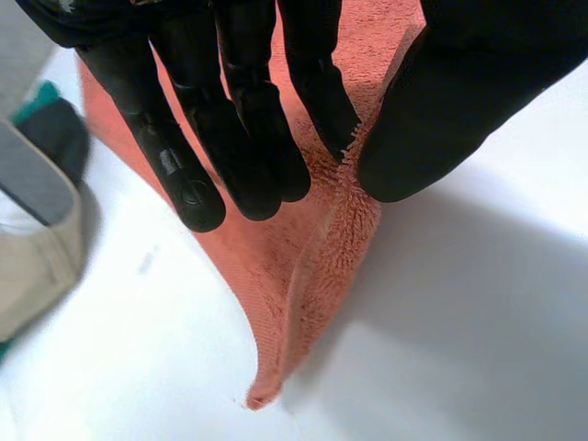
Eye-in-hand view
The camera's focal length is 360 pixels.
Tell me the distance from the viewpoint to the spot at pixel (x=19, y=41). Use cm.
60.2 cm.
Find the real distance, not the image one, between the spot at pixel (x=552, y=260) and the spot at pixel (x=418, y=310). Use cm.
5.8 cm.
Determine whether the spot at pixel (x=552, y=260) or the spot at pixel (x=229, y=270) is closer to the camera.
The spot at pixel (x=552, y=260).
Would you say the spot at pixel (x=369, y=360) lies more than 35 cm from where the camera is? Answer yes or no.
No.
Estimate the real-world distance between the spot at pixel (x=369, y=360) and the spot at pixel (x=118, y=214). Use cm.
23.9 cm.
